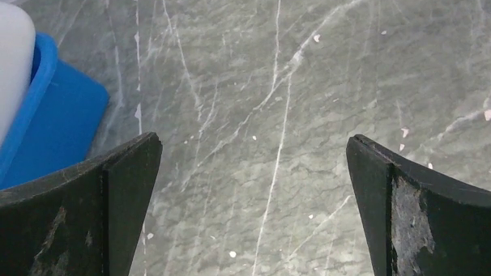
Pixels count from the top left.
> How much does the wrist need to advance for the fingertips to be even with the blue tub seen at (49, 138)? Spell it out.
twelve centimetres
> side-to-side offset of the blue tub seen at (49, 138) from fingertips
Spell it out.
left by twenty-six centimetres
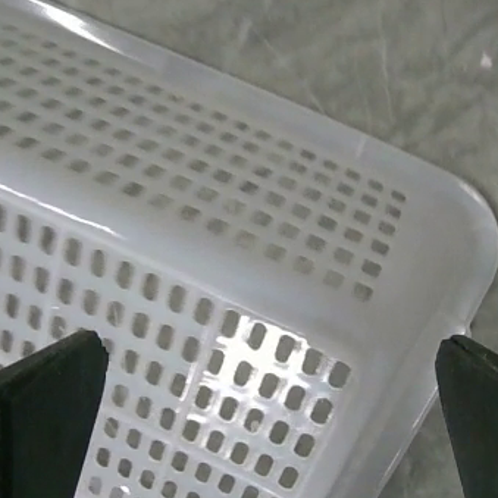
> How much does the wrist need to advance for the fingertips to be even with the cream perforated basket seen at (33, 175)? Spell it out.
six centimetres
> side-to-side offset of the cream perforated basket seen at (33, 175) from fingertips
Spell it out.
left by eight centimetres
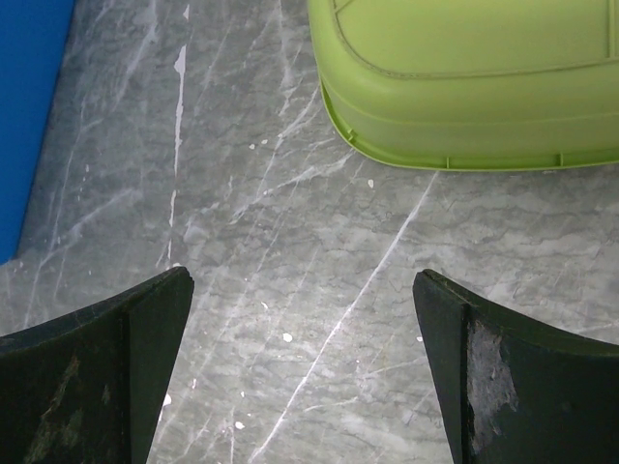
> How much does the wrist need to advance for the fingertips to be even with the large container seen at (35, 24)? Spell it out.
twenty-three centimetres
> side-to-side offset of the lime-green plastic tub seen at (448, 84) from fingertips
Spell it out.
right by six centimetres
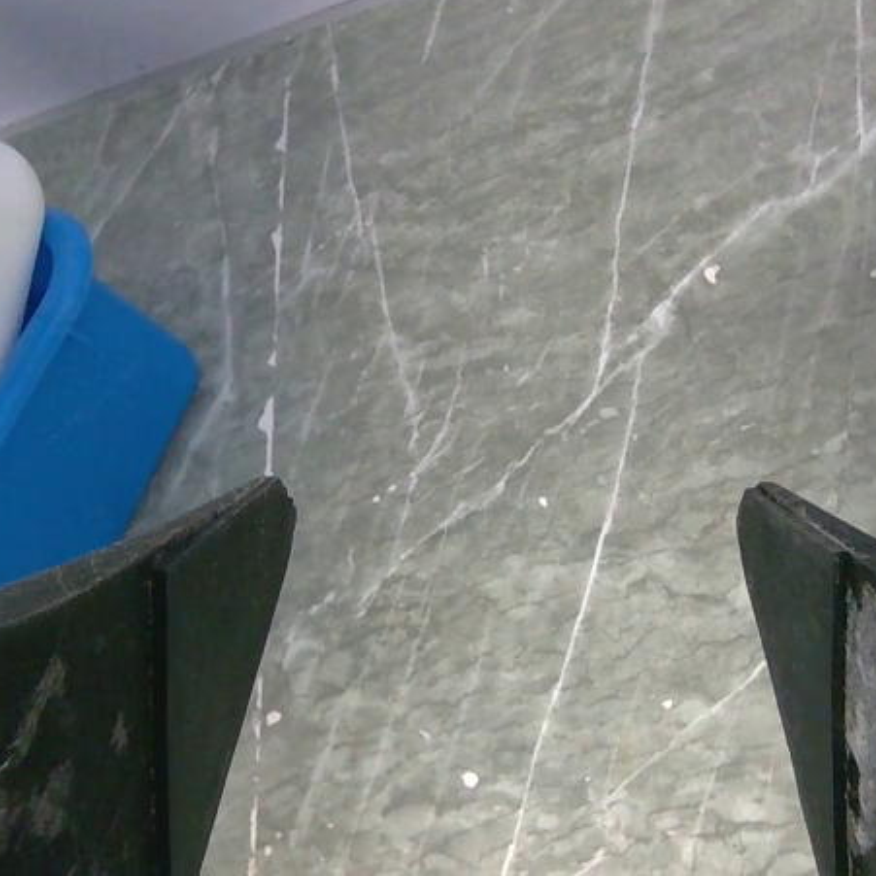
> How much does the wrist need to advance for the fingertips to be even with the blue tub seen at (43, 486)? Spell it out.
thirteen centimetres
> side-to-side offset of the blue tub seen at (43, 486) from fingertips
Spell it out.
left by twenty-five centimetres
